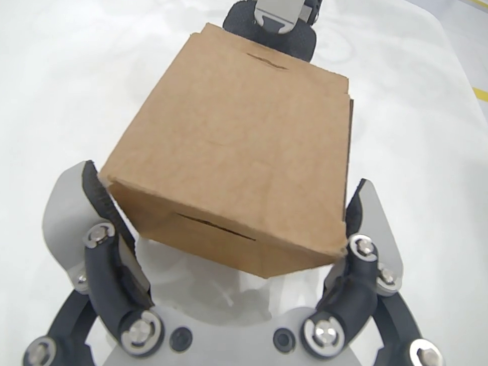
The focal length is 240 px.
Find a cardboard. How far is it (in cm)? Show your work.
Position in the image: (228, 167)
Edges: (137, 114), (345, 196)
Apparent size = √((345 − 137)² + (196 − 114)²) = 224 px
Physical size ≈ 8.4 cm
Distance = focal length × physical size ÷ apparent size = 240 × 8.4 ÷ 224 = 9.0 cm
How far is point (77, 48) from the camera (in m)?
0.196
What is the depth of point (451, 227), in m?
0.192
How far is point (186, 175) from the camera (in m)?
0.079
